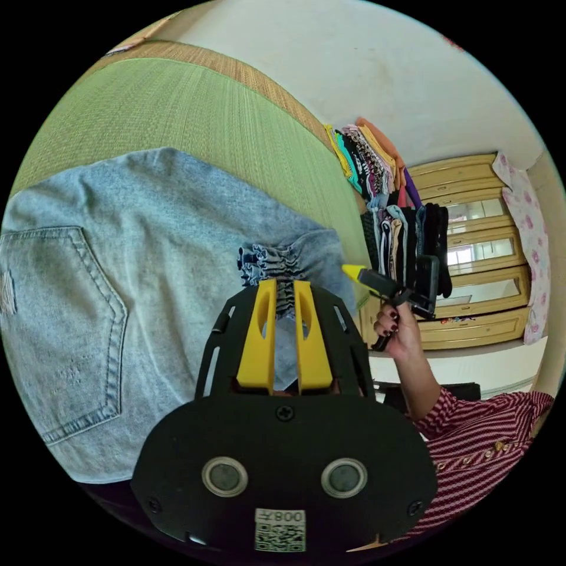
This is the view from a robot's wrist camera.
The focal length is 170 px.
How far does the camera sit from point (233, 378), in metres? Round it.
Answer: Point (233, 378) appears at a camera distance of 0.06 m.
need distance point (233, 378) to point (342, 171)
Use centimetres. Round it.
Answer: Taking depth into account, point (233, 378) and point (342, 171) are 90 cm apart.
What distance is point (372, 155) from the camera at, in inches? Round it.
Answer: The depth of point (372, 155) is 23 in.
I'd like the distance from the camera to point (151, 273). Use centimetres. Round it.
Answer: Point (151, 273) lies at roughly 13 cm from the camera.
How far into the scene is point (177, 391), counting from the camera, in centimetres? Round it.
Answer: The depth of point (177, 391) is 12 cm.
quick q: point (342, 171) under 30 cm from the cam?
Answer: No.
